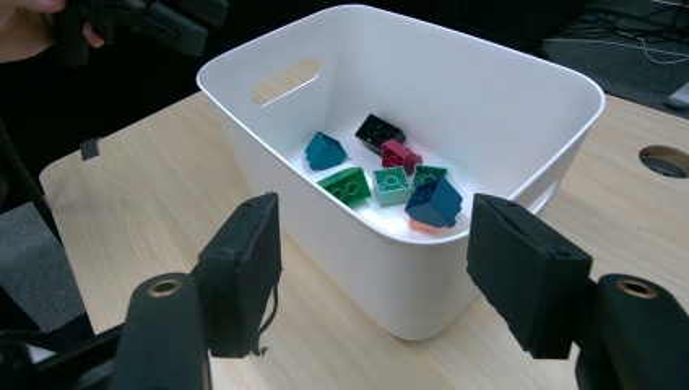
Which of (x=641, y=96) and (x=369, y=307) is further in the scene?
(x=641, y=96)

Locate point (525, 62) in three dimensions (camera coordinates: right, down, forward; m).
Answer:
(0.128, -0.093, 0.247)

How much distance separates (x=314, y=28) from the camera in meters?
0.342

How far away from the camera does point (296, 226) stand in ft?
0.915

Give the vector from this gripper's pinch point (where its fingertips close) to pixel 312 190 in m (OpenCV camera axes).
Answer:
(-0.025, -0.009, 0.078)

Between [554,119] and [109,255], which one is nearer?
[554,119]

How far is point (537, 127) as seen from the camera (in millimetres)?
263

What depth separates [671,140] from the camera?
1.250 feet

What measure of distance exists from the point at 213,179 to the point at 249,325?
14.68 inches

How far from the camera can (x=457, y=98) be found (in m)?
0.313

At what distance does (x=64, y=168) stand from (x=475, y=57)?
515 millimetres

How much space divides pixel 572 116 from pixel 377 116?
211 millimetres

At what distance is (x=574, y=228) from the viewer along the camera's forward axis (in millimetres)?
321

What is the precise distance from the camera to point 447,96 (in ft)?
1.054

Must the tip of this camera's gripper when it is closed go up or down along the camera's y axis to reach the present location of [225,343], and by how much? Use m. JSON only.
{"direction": "down", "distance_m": 0.024}

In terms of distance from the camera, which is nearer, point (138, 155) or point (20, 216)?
point (138, 155)

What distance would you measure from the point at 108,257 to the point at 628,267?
0.479 meters

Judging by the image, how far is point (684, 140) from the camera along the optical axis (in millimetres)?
379

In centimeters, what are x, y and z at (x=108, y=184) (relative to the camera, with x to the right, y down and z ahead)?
(-29.1, -1.3, 43.2)

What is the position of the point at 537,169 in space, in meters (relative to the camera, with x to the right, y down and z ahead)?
(0.151, -0.019, 0.275)

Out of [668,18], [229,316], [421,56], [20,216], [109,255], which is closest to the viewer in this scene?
[229,316]

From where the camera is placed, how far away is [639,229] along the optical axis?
1.025ft

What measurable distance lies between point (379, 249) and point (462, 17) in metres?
1.757

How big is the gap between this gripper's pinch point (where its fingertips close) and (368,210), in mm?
239

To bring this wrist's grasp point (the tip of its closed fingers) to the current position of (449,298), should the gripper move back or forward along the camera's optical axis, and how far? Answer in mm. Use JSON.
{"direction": "forward", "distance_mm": 100}

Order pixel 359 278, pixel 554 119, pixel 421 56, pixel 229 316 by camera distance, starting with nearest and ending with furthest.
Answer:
pixel 229 316 < pixel 359 278 < pixel 554 119 < pixel 421 56

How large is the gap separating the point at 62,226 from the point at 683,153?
674 mm
